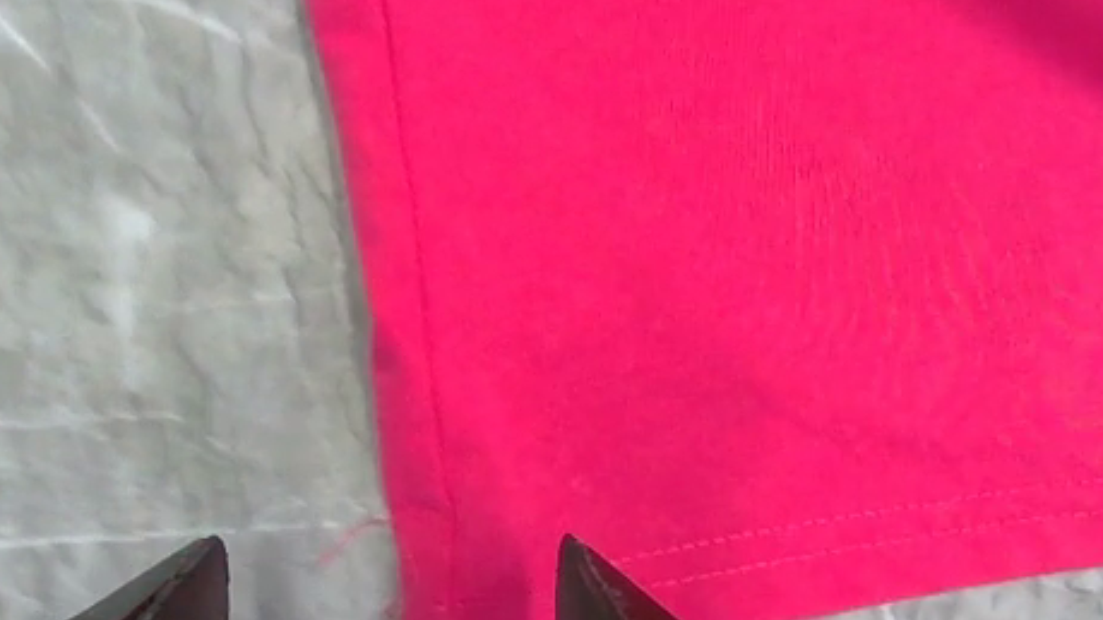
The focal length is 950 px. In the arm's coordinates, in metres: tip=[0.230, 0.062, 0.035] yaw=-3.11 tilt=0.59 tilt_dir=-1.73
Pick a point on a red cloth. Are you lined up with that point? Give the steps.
Red cloth: at (762, 181)
Where the gripper would land: (374, 498)
Gap right in the picture ≈ 0.069 m
Gap up in the picture ≈ 0.057 m
Picture right, in the arm's axes = (cos(yaw), sin(yaw)) = (cos(-3.11), sin(-3.11)) = (-1.000, -0.032)
Picture up, in the arm's axes = (-sin(yaw), cos(yaw)) = (0.032, -1.000)
Move = gap right × picture right + gap up × picture up = 0.069 × (-1.000, -0.032) + 0.057 × (0.032, -1.000) = (-0.067, -0.059) m
Goal = tip + move = (0.230, 0.062) + (-0.067, -0.059) = (0.163, 0.003) m
Length of the move = √((-0.067)² + (-0.059)²) = 0.089 m
Lined up (within 0.02 m)? 0.089 ≥ 0.02, so no
